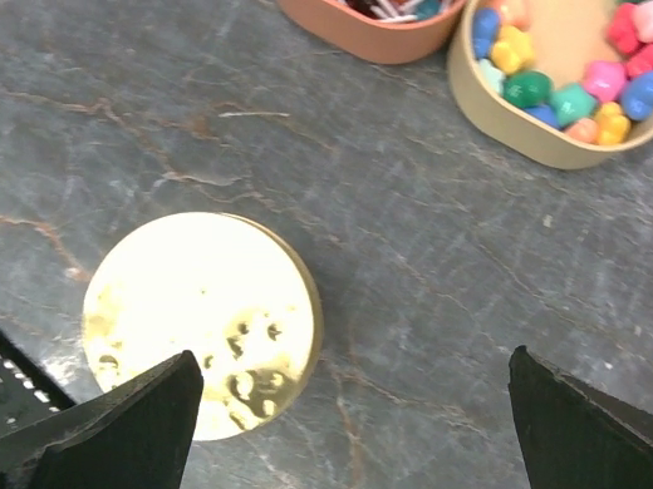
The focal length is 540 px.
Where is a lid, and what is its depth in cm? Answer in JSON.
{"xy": [201, 320], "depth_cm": 19.0}
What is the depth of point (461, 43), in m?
0.236
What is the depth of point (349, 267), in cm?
26.7
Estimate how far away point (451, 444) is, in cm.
26.8
